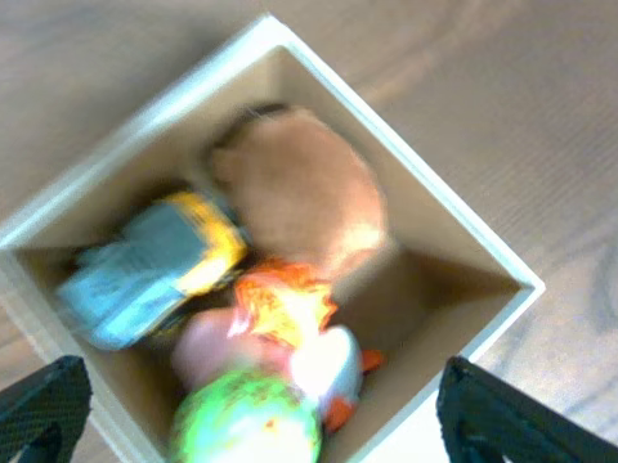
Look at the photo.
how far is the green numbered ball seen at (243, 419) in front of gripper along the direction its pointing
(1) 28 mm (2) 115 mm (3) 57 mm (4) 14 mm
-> 3
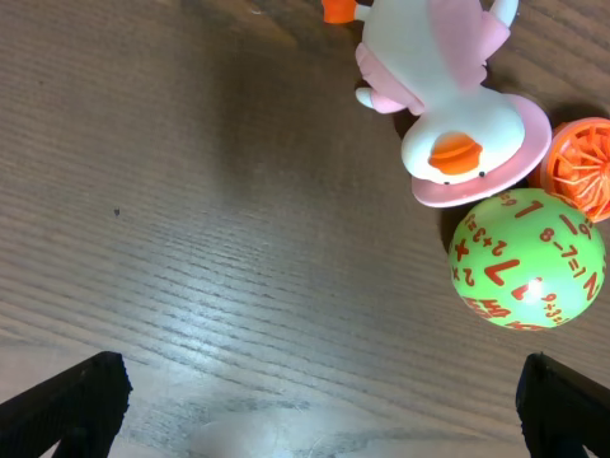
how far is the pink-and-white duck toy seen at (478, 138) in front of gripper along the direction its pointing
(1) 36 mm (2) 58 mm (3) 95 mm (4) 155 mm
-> 3
